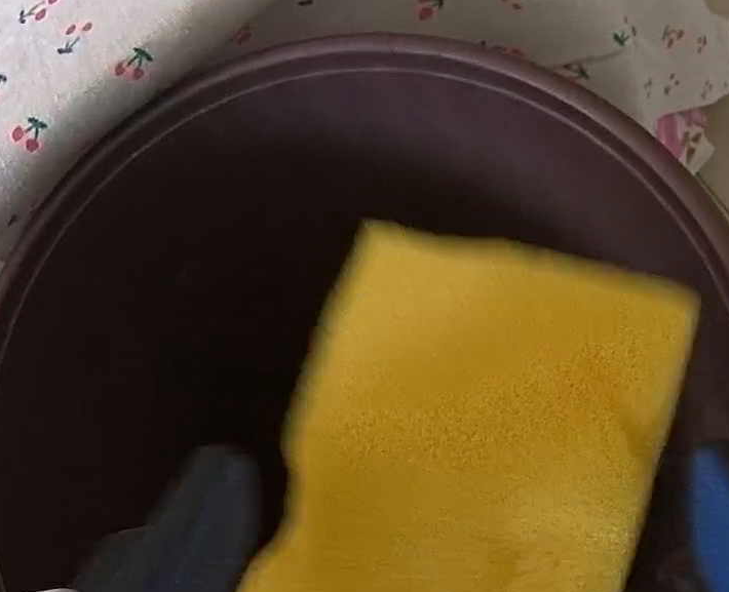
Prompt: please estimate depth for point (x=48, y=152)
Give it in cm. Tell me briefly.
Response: Looks like 20.8 cm.

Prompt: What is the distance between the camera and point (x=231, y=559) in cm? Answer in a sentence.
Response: It's roughly 9.9 cm from the lens.

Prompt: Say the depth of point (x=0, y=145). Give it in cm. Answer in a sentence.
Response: It's roughly 20.3 cm from the lens.

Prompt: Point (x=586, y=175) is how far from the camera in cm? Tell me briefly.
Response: 20.2 cm, roughly.

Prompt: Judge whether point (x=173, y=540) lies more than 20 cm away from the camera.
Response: No

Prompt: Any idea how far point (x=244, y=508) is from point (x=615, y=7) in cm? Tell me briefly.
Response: approx 22.8 cm

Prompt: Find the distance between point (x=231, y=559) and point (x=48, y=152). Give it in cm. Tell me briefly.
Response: Around 15.8 cm.

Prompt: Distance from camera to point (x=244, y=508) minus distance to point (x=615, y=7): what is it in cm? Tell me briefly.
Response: Around -14.1 cm, I think.

